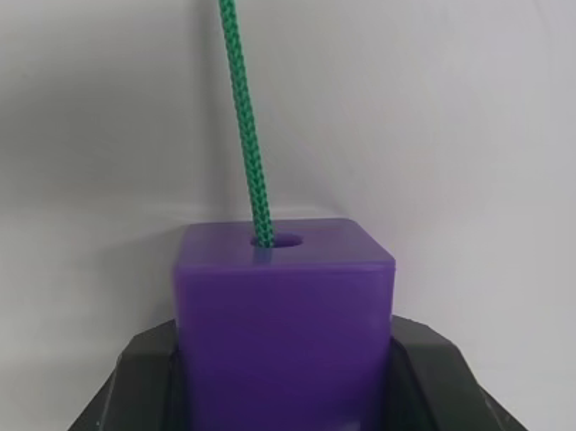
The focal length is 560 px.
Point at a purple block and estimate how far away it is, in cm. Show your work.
Pixel: (285, 325)
Edge pixels: (179, 341), (389, 335)
Span in pixels = sqrt((389 - 179)^2 + (341 - 335)^2) = 210 px
Physical span: about 2.8 cm
Depth = focal length * physical span / span in pixels = 560 * 2.8 / 210 = 7.5 cm
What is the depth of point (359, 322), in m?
0.07
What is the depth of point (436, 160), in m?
0.10
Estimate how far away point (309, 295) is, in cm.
7.3
